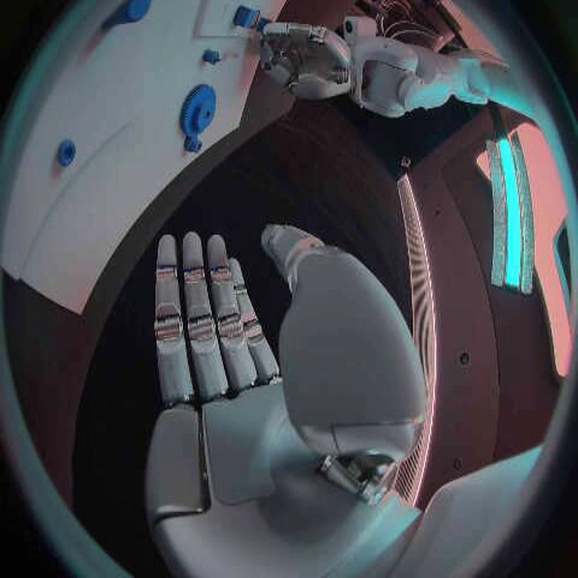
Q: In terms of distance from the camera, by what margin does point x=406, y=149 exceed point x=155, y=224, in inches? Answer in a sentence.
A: Taking point x=155, y=224 as the reference, point x=406, y=149 is farther away by 58.2 inches.
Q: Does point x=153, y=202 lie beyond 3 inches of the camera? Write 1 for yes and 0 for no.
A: 1
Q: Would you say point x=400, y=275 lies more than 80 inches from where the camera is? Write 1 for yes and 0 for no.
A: 0
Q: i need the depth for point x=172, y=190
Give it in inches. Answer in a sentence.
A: Along the camera's viewing axis, point x=172, y=190 is 8.6 inches out.
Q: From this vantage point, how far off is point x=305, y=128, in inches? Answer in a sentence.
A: Point x=305, y=128 sits 46.5 inches from the camera.
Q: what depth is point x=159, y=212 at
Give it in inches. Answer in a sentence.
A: Point x=159, y=212 lies at roughly 8.3 inches from the camera.
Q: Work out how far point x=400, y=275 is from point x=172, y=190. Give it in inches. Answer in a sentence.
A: The real-world distance between point x=400, y=275 and point x=172, y=190 is approximately 62.5 inches.
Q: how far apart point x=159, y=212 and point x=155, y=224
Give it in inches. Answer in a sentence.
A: The vector from point x=159, y=212 to point x=155, y=224 has a length of 0.7 inches.
